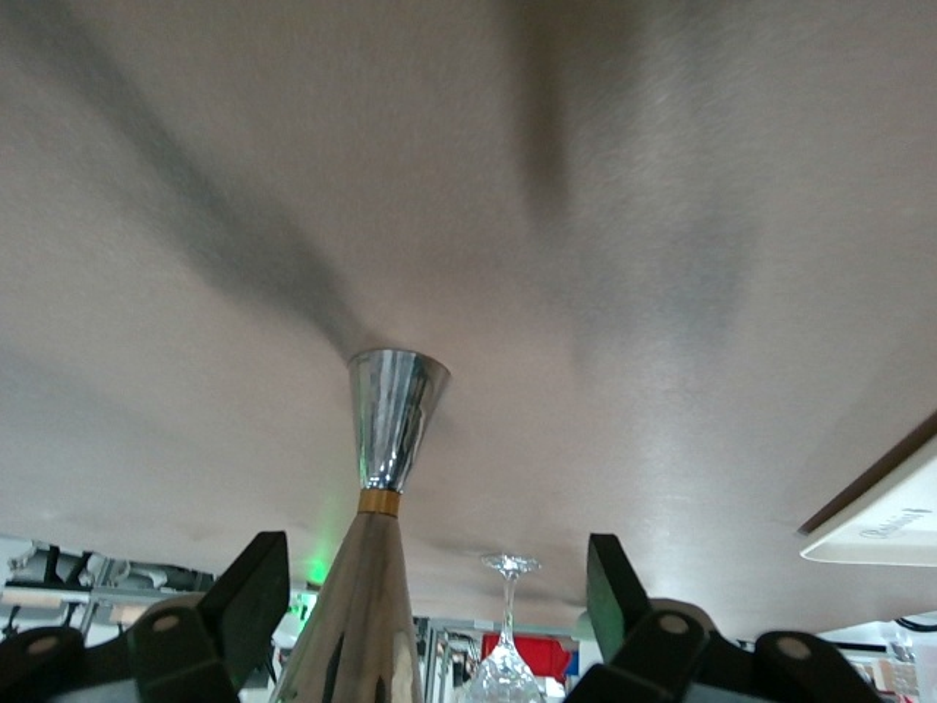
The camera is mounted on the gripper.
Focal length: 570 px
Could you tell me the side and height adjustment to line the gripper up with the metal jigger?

left: 0.9 inches and down: 0.9 inches

